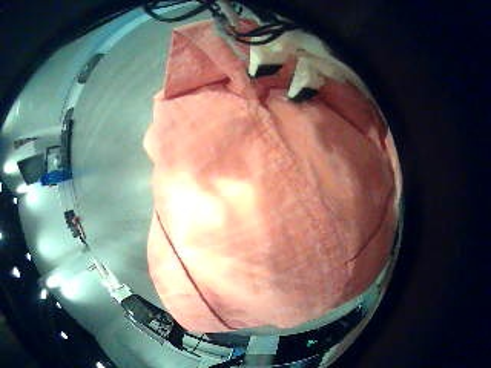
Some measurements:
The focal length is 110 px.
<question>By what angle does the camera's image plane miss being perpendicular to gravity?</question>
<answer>Around 6 degrees</answer>
